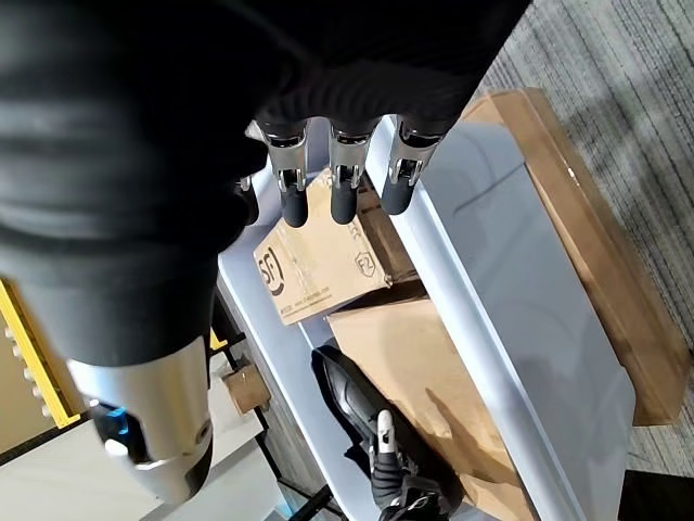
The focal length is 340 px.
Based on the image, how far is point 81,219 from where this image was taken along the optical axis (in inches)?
1.89

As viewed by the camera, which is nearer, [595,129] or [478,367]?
[478,367]

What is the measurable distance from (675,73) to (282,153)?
0.50m

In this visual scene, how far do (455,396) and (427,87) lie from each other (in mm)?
344

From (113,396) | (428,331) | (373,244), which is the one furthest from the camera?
(428,331)

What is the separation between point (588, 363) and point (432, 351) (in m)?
0.16

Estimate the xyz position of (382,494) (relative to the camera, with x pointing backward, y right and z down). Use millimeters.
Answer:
(-390, 58, 247)

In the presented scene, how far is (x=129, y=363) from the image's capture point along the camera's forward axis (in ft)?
0.20

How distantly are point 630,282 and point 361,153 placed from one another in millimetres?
468

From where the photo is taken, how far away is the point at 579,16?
1.324ft

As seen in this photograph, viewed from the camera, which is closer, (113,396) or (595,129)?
(113,396)

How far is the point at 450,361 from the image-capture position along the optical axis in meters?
0.34

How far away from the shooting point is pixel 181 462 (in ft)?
0.27

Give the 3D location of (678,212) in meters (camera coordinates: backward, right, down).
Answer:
(-0.415, 0.426, -0.079)

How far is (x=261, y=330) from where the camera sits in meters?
0.54

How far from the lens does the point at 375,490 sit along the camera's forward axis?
0.40 m

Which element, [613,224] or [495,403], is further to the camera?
[613,224]

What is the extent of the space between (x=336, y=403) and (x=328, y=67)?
0.50 metres

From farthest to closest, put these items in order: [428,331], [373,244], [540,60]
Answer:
1. [540,60]
2. [428,331]
3. [373,244]

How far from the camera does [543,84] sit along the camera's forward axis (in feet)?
1.48

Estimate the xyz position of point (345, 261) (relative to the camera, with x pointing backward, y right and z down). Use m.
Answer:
(-0.351, 0.015, -0.016)

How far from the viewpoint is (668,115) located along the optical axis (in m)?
0.39

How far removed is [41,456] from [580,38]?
225.1 cm
